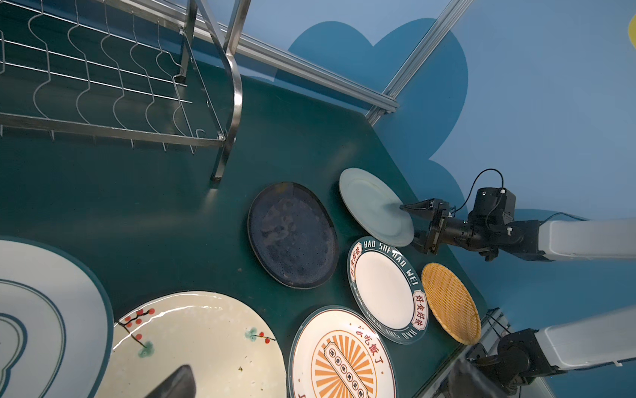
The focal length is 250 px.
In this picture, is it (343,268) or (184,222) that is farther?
(343,268)

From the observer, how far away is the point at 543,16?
0.656 meters

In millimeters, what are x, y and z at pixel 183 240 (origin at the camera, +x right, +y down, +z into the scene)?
(-172, 51, 321)

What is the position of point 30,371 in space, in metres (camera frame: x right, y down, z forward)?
(-0.220, 0.122, 0.181)

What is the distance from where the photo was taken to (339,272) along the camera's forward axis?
0.435 meters

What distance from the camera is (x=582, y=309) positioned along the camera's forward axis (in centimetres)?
57.0

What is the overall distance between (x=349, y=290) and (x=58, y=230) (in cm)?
38.0

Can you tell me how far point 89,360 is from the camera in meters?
0.191

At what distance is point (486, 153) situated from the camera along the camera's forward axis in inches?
28.75

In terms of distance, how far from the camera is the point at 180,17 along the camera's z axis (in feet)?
1.522

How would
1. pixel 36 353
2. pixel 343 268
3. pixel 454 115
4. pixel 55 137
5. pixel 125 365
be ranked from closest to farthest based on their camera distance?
pixel 36 353 < pixel 125 365 < pixel 55 137 < pixel 343 268 < pixel 454 115

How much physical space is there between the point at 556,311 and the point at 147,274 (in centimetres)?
88.0

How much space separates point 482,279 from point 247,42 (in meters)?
0.837

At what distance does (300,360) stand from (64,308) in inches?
9.35

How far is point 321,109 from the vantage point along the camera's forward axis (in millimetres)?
760

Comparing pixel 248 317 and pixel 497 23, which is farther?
pixel 497 23

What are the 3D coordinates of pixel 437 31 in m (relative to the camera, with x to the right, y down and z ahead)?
(0.363, -0.467, 0.817)

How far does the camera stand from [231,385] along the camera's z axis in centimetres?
25.0

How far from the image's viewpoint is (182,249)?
0.314 m

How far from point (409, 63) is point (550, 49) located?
35.8cm

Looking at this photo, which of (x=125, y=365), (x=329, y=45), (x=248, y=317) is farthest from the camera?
(x=329, y=45)

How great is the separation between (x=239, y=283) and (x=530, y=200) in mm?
741

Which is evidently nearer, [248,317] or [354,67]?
[248,317]
